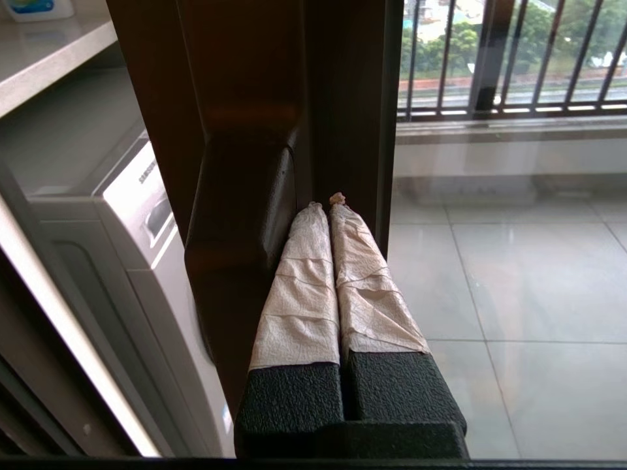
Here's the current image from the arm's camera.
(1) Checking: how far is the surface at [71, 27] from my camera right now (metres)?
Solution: 0.702 metres or so.
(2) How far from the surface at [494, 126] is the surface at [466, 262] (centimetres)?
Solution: Approximately 73.1 centimetres.
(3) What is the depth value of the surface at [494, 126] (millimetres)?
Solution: Looks like 2041 millimetres.
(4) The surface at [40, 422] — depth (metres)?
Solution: 0.306 metres or so.
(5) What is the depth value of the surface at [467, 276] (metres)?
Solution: Roughly 1.672 metres from the viewpoint.
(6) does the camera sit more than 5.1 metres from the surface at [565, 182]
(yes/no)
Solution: no
